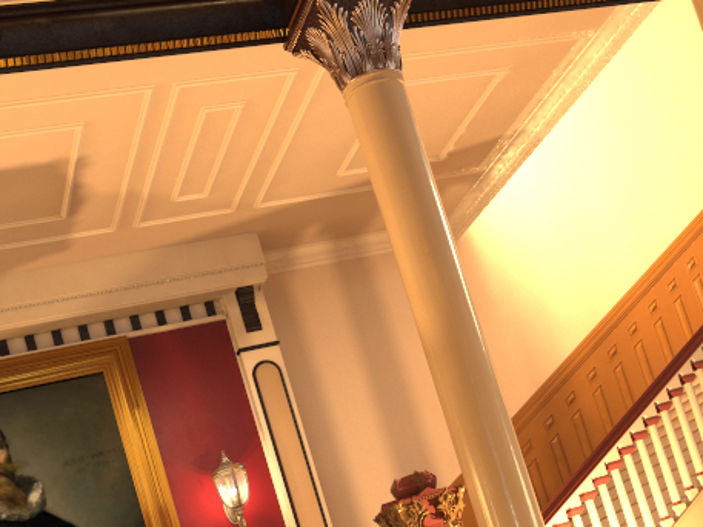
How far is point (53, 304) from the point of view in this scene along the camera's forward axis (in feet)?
38.2

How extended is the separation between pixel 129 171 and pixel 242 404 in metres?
2.69

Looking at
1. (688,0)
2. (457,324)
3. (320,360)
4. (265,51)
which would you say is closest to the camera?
(457,324)

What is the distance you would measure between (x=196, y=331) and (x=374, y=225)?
206cm

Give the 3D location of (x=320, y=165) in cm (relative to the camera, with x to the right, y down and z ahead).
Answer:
(-25, -79, 1138)

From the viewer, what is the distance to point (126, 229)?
37.6ft

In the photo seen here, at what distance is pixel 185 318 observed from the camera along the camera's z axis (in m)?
12.3

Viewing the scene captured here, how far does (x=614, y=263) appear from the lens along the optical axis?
46.1 ft

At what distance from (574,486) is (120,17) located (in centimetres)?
404

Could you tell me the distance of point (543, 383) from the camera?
13291 mm

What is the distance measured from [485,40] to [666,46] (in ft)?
19.1

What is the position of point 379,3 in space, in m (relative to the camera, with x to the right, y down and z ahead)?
(0.15, -1.45, 7.95)

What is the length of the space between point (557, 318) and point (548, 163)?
68.2 inches

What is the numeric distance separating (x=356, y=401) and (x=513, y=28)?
4129 mm

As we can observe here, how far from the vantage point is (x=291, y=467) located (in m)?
11.9

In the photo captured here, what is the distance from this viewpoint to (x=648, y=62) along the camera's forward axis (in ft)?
49.7

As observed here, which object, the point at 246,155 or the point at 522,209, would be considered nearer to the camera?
the point at 246,155

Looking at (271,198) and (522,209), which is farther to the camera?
(522,209)

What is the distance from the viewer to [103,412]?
38.5 feet

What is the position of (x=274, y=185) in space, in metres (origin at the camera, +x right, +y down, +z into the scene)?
(-0.64, -0.63, 11.50)

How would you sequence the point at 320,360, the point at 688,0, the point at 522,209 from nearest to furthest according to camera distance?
the point at 320,360
the point at 522,209
the point at 688,0

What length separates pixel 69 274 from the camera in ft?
38.6
